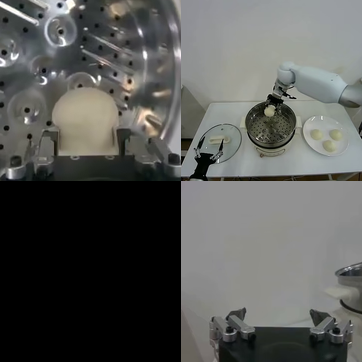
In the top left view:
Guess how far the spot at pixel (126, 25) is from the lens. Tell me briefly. The depth is 0.302 meters.
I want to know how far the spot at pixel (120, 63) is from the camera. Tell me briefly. 0.307 meters, roughly.
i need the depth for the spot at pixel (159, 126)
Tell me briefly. The camera is 0.291 meters from the spot at pixel (159, 126).
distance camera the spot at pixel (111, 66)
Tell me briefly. 0.305 meters, roughly.
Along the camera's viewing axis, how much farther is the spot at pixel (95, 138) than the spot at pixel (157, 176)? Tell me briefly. I'd say 0.083 meters.
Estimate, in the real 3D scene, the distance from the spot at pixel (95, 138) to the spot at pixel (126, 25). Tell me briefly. 0.150 meters or so.
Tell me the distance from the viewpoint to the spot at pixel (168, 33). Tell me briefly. About 0.276 meters.
